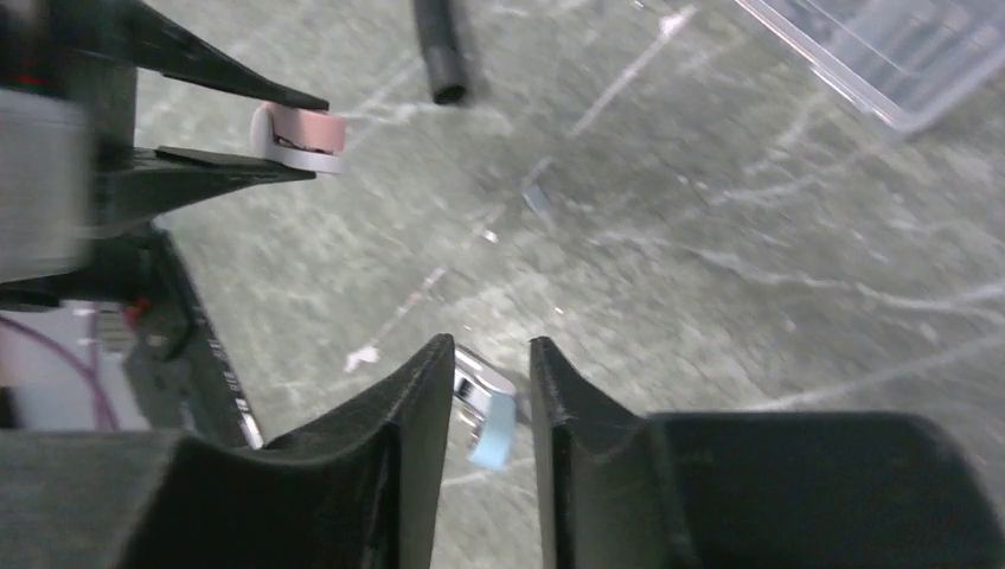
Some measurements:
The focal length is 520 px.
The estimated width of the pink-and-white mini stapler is 27mm.
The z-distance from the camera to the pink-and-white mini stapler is 240mm.
